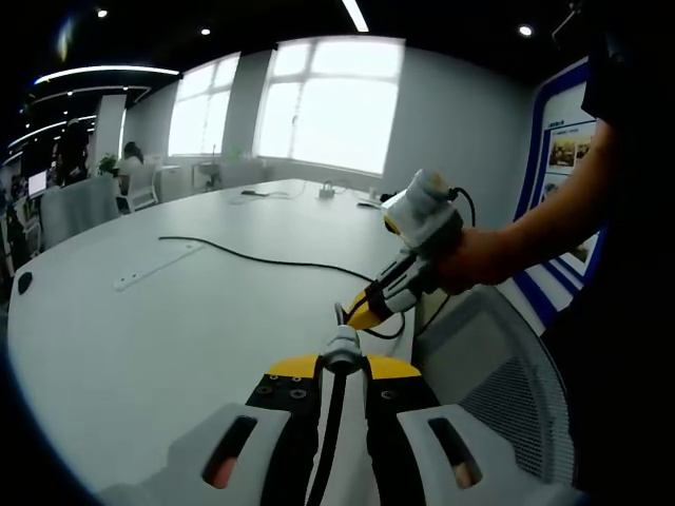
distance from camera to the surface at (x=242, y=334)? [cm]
32.0 cm
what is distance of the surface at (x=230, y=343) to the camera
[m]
0.296 m
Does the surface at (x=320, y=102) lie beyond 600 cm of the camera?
no
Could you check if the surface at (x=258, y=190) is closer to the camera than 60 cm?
no
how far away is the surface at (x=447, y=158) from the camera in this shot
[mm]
2039 mm
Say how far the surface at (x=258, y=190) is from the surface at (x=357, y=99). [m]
1.745 m
